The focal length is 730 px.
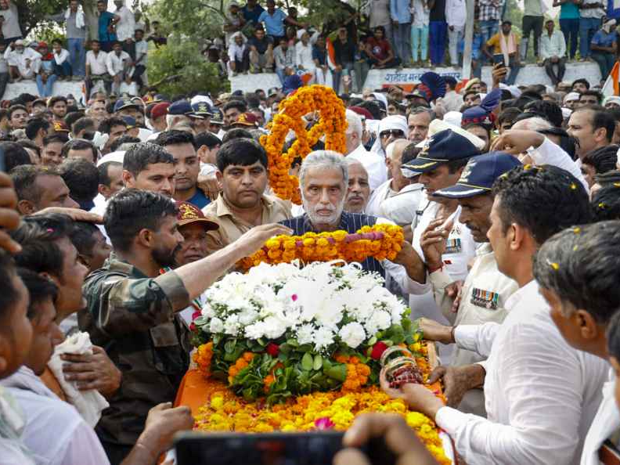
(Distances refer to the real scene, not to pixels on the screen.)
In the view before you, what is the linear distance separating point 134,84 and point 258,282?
60.8ft

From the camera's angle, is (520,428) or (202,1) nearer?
(520,428)

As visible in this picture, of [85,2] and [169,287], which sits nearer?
[169,287]

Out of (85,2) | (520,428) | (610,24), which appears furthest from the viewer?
(85,2)

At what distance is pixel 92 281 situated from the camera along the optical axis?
11.2 feet

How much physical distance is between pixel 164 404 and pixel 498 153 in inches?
88.4

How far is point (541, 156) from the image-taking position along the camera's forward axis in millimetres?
5244

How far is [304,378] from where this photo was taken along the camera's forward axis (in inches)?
131

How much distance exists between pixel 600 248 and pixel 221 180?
12.3 feet

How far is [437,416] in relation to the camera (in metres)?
3.03

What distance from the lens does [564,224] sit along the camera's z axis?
299 cm

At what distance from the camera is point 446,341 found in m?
3.85

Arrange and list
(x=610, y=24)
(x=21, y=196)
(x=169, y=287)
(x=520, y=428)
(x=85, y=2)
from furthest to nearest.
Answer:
1. (x=85, y=2)
2. (x=610, y=24)
3. (x=21, y=196)
4. (x=169, y=287)
5. (x=520, y=428)

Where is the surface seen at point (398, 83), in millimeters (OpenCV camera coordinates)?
(2272, -3848, 18909)

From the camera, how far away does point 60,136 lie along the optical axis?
29.1 feet

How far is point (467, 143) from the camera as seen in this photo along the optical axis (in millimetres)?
5236

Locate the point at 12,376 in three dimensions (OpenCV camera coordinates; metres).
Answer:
(-0.94, 0.46, 2.32)

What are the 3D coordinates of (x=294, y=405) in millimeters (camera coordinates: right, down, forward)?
(-68, 774, 3269)

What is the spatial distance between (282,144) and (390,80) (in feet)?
46.4

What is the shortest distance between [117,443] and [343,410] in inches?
44.1

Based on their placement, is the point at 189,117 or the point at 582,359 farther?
the point at 189,117

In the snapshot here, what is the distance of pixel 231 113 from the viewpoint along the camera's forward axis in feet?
38.3

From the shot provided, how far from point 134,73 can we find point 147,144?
16963 millimetres
